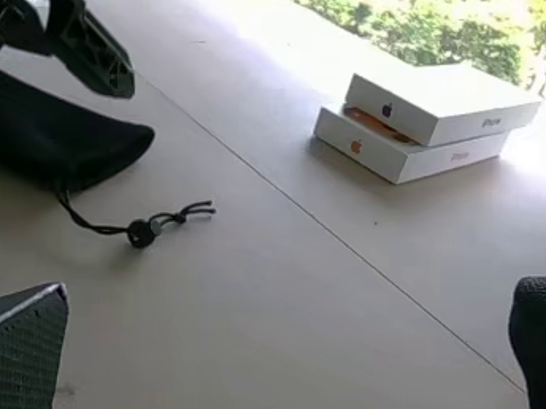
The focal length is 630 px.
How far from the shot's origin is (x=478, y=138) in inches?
22.75

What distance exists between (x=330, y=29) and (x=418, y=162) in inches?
16.09

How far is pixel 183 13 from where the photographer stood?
0.798m

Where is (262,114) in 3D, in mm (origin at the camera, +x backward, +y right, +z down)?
(-579, -10, -80)

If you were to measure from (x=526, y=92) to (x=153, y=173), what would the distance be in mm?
382

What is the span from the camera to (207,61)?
0.668 meters

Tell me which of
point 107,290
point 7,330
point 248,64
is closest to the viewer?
point 7,330

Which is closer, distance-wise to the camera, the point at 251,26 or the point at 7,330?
the point at 7,330

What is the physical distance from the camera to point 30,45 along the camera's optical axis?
0.327m

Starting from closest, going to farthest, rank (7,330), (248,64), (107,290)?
(7,330) → (107,290) → (248,64)

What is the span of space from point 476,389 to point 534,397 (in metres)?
0.258

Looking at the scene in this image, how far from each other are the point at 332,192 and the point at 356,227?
0.156 ft

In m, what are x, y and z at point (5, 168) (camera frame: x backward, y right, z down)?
(-0.406, -0.177, -0.024)

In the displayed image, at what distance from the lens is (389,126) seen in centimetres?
54.0

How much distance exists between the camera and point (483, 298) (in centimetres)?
40.7

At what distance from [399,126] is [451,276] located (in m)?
0.158

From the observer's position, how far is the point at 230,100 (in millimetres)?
592

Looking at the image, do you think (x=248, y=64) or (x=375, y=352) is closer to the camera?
(x=375, y=352)

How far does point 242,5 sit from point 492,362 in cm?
66.1

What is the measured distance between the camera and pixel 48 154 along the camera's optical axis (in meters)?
0.372

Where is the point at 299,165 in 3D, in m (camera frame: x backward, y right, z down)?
(-0.509, 0.020, -0.030)

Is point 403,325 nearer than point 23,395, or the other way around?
point 23,395

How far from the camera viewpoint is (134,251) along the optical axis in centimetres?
36.1
